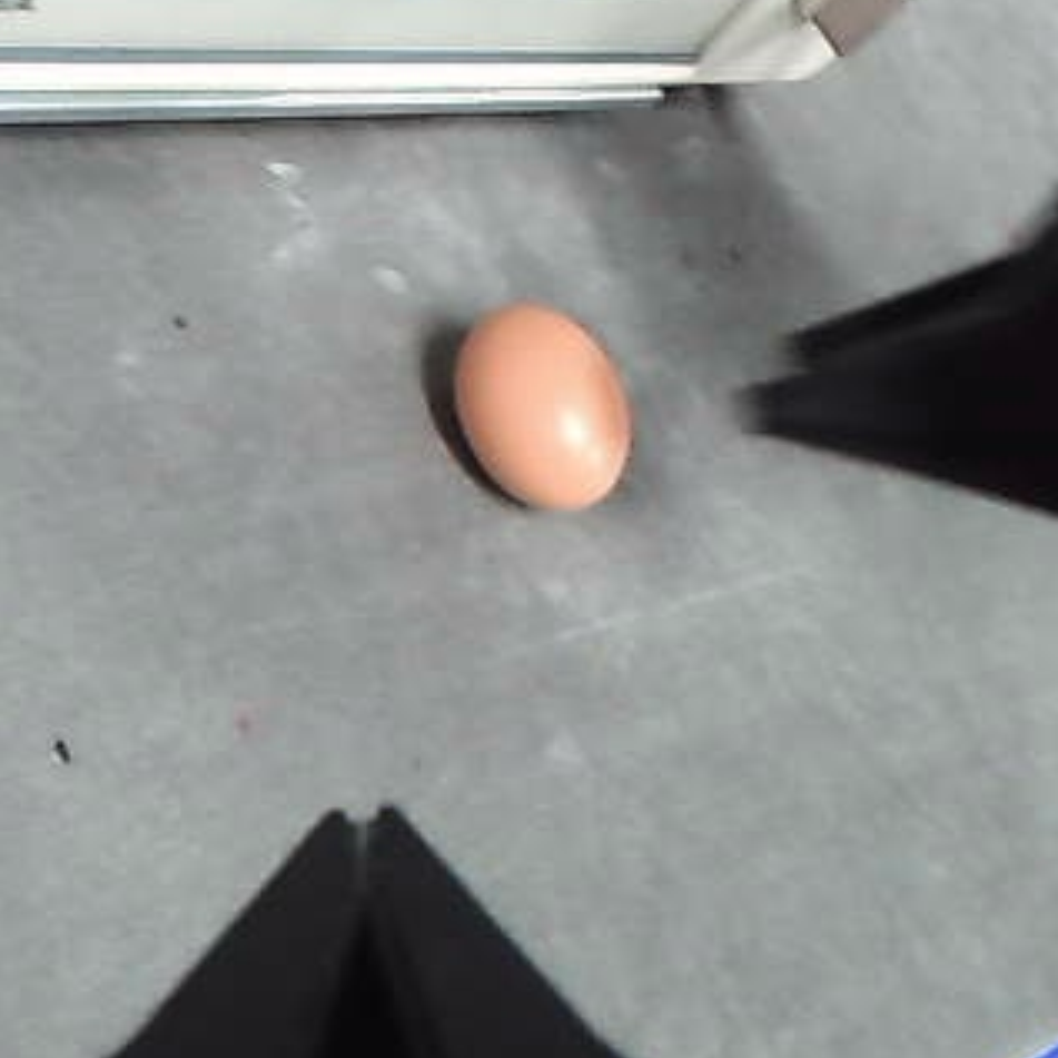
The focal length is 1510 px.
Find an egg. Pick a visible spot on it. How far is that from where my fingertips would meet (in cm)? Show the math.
Where the fingertips would meet: pixel (377, 849), depth ≈ 12.3 cm
Egg: pixel (535, 385), depth ≈ 41.2 cm
Ahead = object depth - fingertip depth = 41.2 - 12.3 = 28.9 cm
Right of the fingertips ≈ 4.5 cm
Down from the fingertips ≈ -5.7 cm
Total distance = √(ahead² + right² + down²) = √(28.9² + 4.5² + (-5.7)²) = 29.8 cm
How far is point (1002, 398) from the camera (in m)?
0.348
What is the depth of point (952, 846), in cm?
43.8
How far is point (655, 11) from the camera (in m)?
0.465
